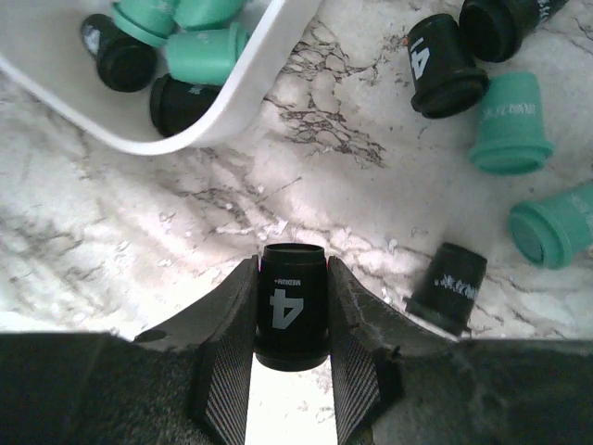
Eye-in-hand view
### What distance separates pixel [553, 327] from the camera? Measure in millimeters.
It's about 195 millimeters away.

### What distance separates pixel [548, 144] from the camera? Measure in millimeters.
It's about 163 millimeters away.

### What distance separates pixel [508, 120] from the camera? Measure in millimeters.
It's about 167 millimeters away.

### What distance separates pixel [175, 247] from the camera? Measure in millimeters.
It's about 243 millimeters away.

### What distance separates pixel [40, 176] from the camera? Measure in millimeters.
It's about 263 millimeters away.

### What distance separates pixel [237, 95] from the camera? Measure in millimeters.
It's about 169 millimeters away.

